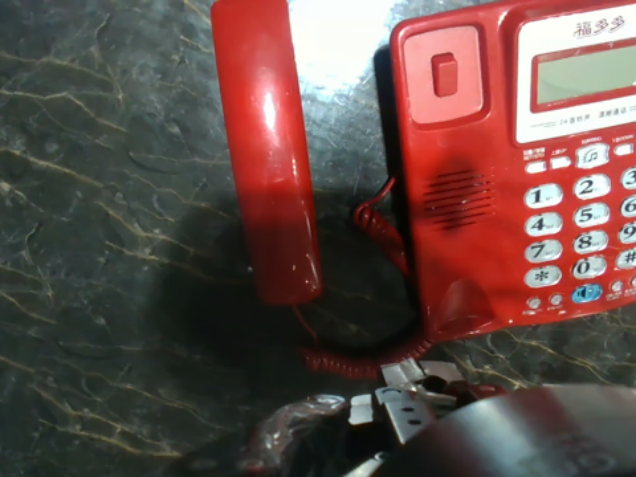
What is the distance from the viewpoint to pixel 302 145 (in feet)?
1.212

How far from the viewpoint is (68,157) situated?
1.321 feet

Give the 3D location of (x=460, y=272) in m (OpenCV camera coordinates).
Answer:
(0.090, 0.021, 0.381)

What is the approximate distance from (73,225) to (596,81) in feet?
1.124

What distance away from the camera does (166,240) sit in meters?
0.416

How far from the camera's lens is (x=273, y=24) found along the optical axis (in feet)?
1.173

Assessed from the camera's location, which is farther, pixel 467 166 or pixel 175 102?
pixel 175 102

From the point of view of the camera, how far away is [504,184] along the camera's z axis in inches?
14.17

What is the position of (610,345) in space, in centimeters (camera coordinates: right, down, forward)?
(21.4, 7.8, 44.1)

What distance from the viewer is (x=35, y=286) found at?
1.384 ft

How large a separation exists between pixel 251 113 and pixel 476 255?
0.164 meters

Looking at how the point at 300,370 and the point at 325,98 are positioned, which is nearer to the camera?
the point at 325,98

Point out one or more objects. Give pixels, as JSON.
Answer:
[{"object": "red coiled cord", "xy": [349, 363]}]

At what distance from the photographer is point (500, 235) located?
14.67 inches

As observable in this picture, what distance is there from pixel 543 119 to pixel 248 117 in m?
0.172

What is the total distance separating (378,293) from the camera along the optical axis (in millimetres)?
429

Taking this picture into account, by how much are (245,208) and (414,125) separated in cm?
11.6

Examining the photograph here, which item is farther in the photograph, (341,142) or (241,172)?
(341,142)
